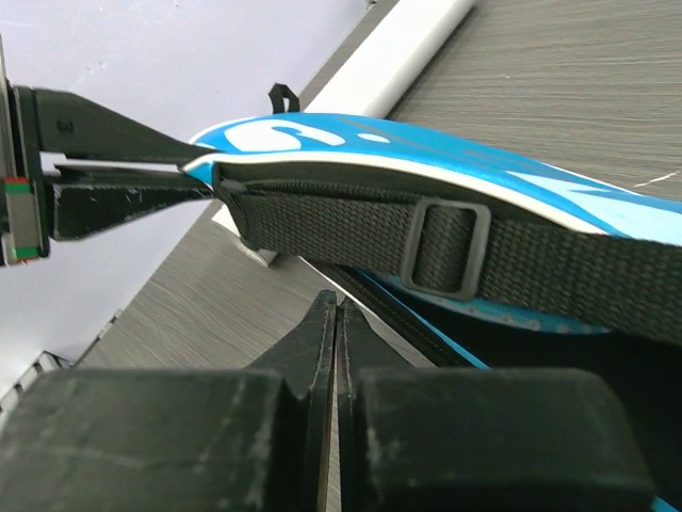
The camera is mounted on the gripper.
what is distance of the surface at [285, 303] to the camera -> approximately 35.9 centimetres
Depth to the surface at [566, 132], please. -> approximately 31.9 centimetres
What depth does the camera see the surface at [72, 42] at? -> approximately 43.7 centimetres
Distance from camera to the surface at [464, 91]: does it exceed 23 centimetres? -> yes
